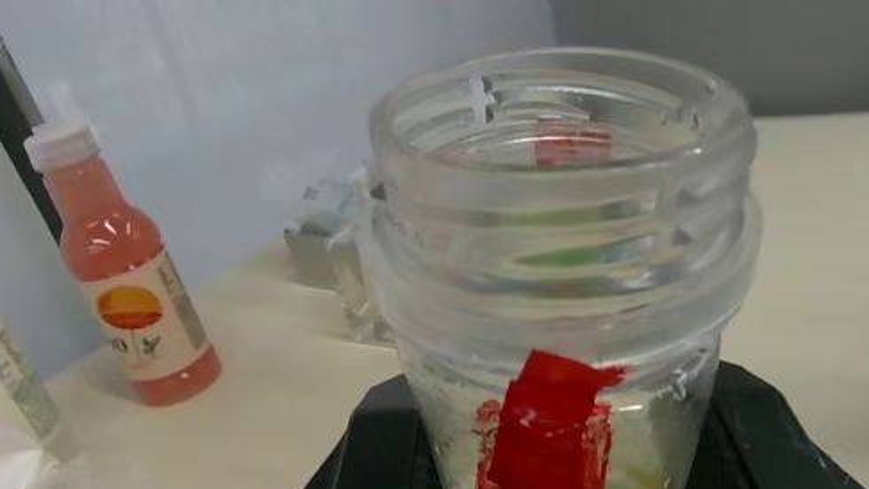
### How far does the red-liquid bottle at 120,284 lie from the point of view of this shot? (in millimetres)
461 mm

### How long is the red-liquid bottle at 120,284 in reality? (in millimetres)
203 mm

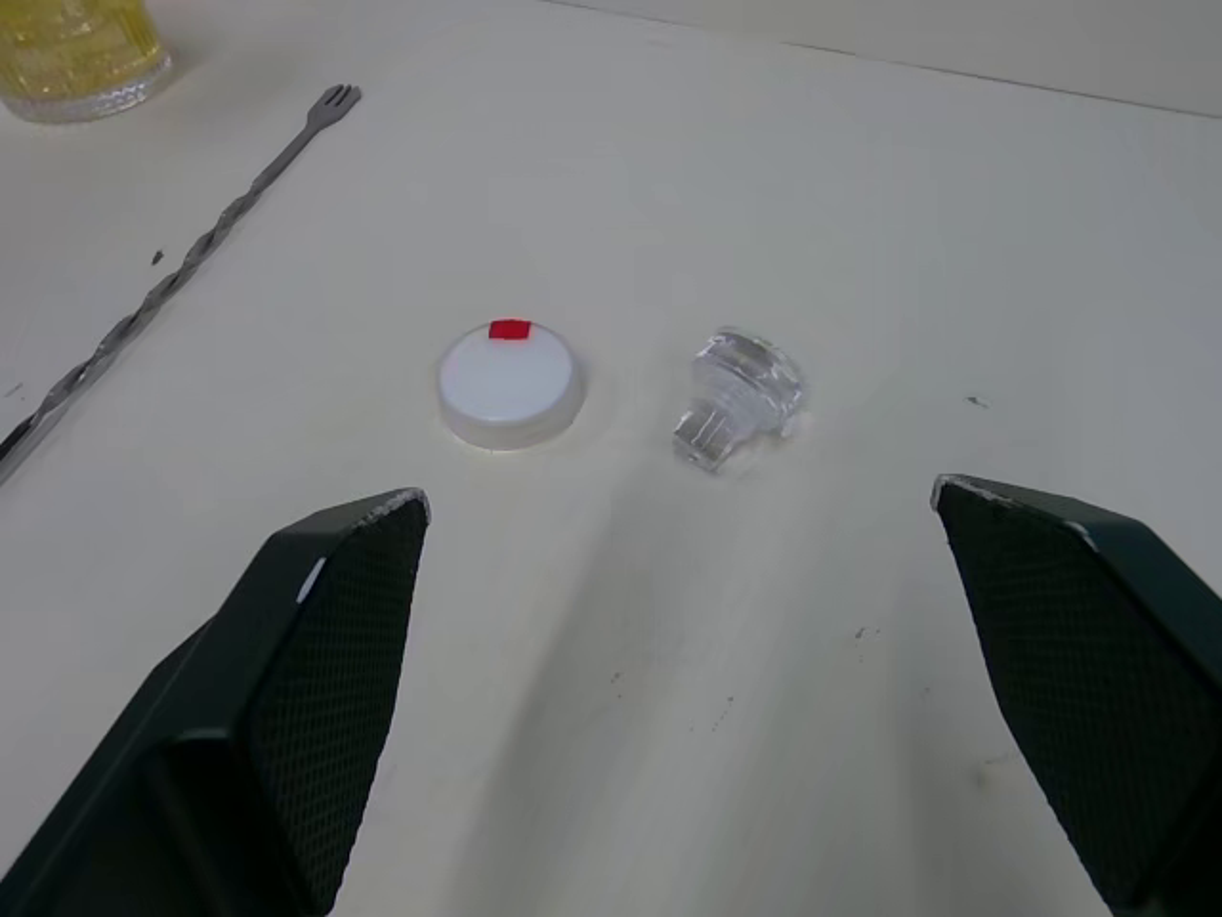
### How far does the cap at 510,379 lie from the point of view of this shot? (in millimetres)
208 mm

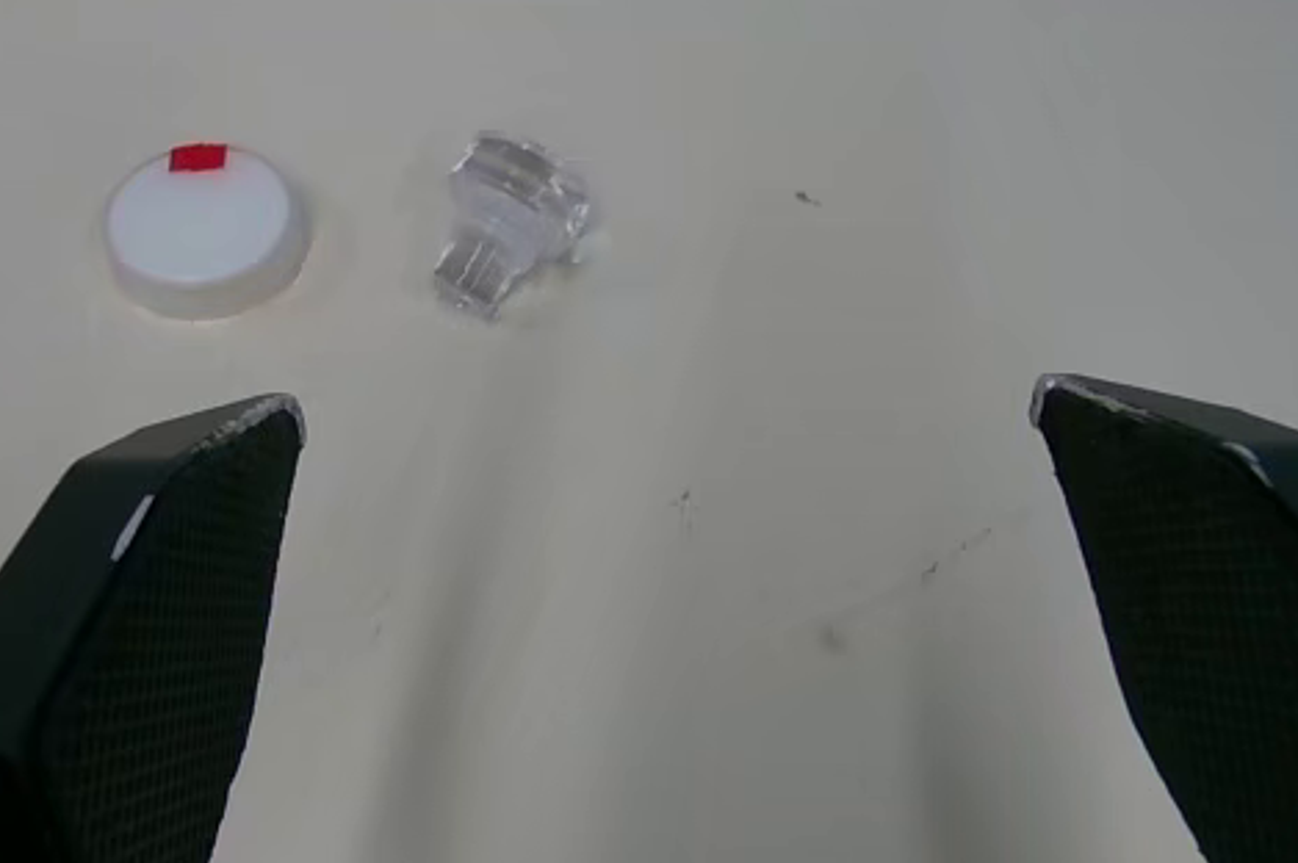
### How far does the cap at 203,228 lie from the point of view of this shot? (in millimetres)
224 mm

